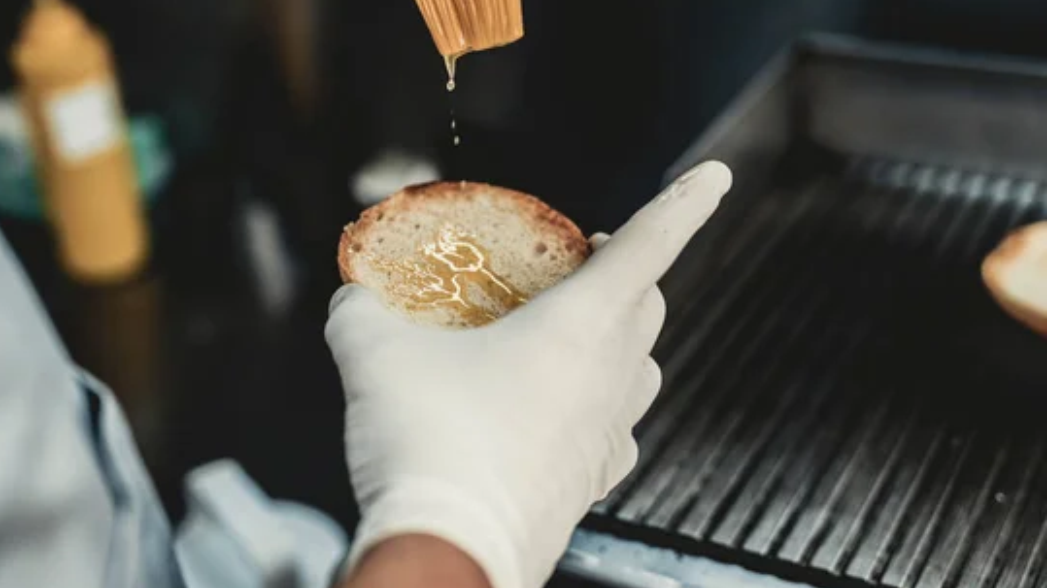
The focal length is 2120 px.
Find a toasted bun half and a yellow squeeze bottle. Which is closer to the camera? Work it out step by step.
Toasted bun half: pixel (459, 251), depth: about 96.3 cm
Yellow squeeze bottle: pixel (78, 142), depth: about 142.6 cm
Compare the depths: 96.3 < 142.6
Closer: toasted bun half
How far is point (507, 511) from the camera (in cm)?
84.4
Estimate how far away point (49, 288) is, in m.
1.496
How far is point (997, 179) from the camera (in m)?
1.359
